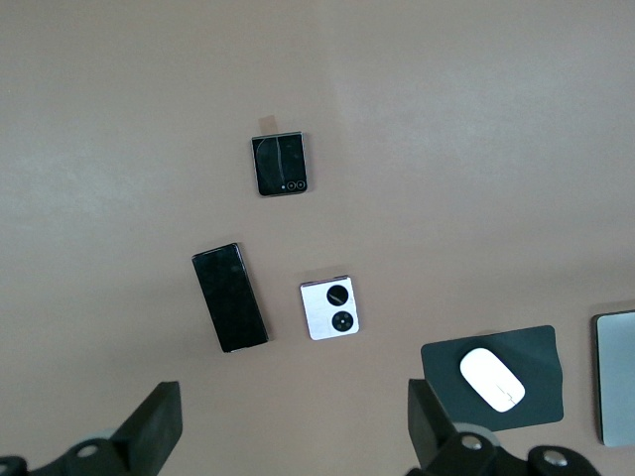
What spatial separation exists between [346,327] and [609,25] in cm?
55.1

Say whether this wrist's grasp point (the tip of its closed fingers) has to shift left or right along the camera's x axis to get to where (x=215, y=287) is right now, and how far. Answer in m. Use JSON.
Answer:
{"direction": "left", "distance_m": 0.144}

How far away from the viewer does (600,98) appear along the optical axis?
0.532 meters

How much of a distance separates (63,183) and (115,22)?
0.237 m

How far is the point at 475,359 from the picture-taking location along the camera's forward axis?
567 millimetres

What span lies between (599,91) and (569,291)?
286 millimetres

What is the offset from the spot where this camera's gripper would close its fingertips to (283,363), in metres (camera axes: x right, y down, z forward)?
(-0.047, 0.124, 0.425)

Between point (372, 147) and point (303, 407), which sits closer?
point (372, 147)

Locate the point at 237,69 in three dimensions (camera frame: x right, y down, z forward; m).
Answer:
(-0.115, -0.239, 0.530)

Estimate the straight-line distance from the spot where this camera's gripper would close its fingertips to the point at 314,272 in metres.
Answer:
0.406

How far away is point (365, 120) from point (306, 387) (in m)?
0.408

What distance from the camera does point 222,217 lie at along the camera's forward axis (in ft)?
1.839

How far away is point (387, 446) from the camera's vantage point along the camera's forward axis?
605 mm

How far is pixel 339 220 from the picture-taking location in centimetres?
55.9

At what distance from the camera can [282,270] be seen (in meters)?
0.571

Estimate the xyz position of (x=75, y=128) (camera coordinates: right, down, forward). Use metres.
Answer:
(-0.348, -0.162, 0.542)

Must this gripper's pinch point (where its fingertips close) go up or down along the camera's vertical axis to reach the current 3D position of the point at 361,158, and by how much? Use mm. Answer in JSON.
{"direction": "up", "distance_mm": 182}

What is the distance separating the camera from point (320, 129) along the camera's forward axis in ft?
1.777

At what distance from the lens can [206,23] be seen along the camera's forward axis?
20.52 inches

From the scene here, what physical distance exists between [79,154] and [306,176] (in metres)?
0.327

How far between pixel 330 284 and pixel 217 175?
0.226 m

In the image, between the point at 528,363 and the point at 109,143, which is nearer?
the point at 109,143

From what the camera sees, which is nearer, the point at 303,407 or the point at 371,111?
the point at 371,111

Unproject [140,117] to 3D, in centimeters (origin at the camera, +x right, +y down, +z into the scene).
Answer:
(-25.5, -17.6, 54.0)

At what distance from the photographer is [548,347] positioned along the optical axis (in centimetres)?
57.8
